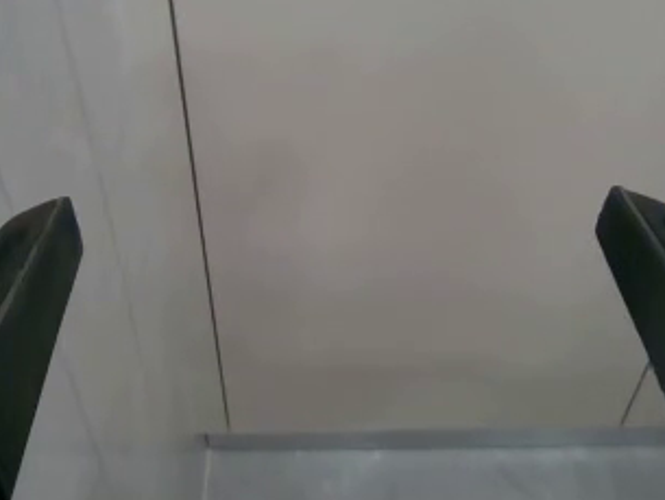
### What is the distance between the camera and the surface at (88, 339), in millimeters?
345 millimeters, roughly.

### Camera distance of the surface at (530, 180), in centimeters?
It's 50.7 centimeters away.

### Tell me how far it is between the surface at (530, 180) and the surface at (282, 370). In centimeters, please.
Approximately 27.3 centimeters.

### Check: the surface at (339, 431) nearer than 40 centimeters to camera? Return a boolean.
false

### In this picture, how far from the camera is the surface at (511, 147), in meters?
Close to 0.487 meters.

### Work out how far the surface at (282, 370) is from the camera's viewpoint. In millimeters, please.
It's about 635 millimeters away.

